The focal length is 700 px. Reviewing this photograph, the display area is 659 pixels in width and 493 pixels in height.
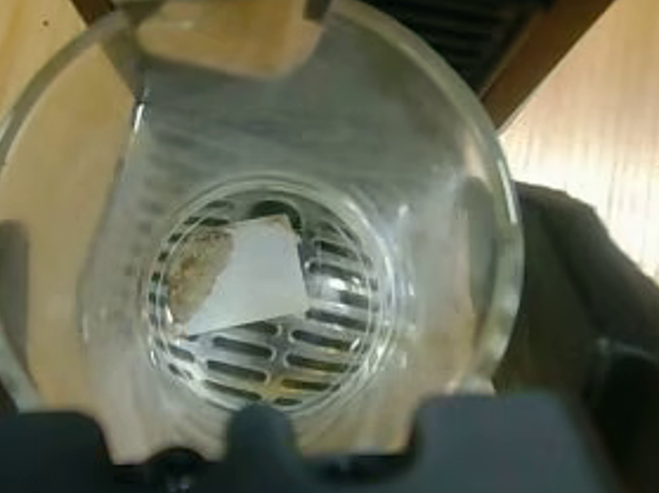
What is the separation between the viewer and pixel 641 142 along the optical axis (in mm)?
211

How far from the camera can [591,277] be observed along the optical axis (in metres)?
0.10

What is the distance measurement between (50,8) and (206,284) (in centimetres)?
11.1

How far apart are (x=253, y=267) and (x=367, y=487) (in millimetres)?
111

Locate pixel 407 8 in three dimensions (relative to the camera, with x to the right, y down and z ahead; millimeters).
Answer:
(11, -34, 103)

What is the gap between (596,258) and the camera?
0.10m

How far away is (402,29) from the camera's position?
0.10 m

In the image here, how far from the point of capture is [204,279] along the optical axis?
0.16 m

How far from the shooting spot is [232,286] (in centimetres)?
16.0

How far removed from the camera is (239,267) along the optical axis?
0.16 m

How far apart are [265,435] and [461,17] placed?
0.07m

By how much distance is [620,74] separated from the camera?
0.705 ft

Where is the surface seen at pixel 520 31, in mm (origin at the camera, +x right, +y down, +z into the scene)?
(27, -31, 106)

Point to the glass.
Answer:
[251, 208]
